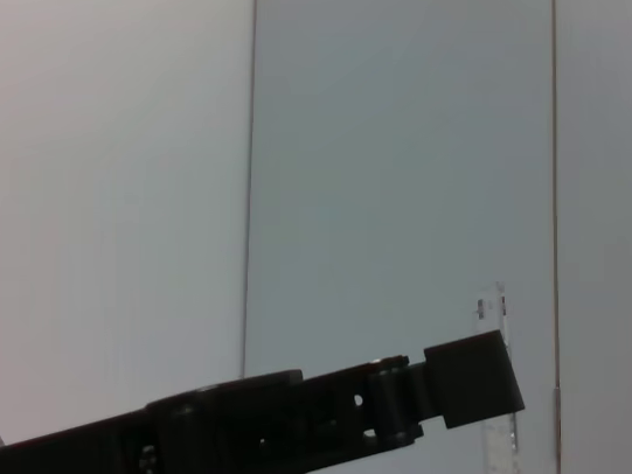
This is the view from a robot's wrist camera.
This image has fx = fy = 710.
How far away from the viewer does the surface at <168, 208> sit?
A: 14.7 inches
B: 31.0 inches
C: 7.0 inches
B: 31.0 inches
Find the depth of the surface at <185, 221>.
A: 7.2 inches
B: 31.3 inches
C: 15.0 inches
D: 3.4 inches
B: 31.3 inches
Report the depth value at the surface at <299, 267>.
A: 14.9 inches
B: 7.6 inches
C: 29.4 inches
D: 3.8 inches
C: 29.4 inches
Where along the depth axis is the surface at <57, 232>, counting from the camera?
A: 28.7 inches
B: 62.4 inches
A: 28.7 inches
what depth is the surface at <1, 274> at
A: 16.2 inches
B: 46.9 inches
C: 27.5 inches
C: 27.5 inches
